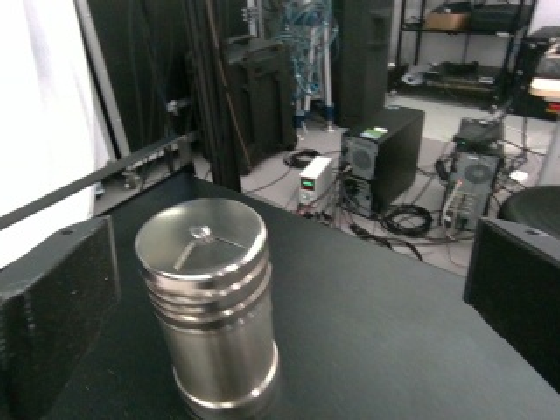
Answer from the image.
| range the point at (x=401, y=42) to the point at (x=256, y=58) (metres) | 1.5 |
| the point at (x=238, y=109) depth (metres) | 1.8 |
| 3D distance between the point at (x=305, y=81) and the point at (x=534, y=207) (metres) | 1.5 |
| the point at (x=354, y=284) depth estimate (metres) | 0.2 |
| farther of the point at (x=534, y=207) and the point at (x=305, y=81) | point at (x=305, y=81) |
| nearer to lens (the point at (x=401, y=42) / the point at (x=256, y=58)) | point at (x=256, y=58) |
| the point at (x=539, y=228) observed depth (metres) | 0.8 |
